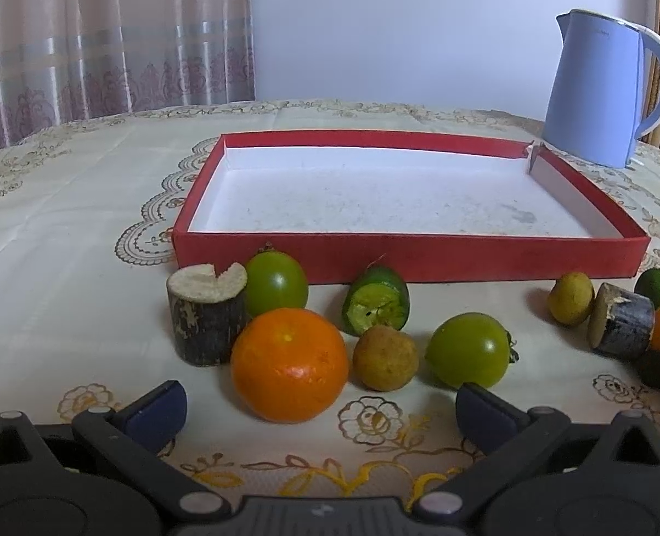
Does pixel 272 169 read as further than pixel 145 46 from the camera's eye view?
No

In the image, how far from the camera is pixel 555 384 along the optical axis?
0.160 meters

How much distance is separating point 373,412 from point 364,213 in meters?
0.167

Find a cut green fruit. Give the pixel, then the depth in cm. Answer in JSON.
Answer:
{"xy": [377, 306], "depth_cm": 17.7}

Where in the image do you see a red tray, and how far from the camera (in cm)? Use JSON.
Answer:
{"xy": [410, 263], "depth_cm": 21.1}

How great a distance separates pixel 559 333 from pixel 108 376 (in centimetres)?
22.2

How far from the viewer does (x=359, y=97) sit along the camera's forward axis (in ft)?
3.826

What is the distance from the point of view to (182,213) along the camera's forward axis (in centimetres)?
21.5

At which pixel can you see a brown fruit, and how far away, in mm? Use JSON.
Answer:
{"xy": [385, 359], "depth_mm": 151}

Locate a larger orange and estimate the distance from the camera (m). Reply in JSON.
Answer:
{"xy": [289, 364], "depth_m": 0.133}

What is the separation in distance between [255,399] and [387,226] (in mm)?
169

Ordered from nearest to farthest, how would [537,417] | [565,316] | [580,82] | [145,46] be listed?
[537,417]
[565,316]
[580,82]
[145,46]

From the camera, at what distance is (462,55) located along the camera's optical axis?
3.270ft

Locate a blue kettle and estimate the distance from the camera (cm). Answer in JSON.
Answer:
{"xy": [602, 87], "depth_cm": 43.9}

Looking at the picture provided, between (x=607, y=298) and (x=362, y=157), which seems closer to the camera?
(x=607, y=298)

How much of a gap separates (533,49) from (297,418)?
116.6 centimetres

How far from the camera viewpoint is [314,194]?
0.309 metres

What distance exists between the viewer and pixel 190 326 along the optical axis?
15.7 centimetres

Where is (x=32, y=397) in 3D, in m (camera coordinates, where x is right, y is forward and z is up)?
(-0.133, 0.140, -0.056)

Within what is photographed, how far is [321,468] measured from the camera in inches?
5.00

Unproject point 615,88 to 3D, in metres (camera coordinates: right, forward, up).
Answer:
(0.400, 0.431, 0.257)

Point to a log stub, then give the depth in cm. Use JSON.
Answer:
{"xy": [207, 312], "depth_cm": 15.4}

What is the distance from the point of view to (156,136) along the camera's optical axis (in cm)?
47.0
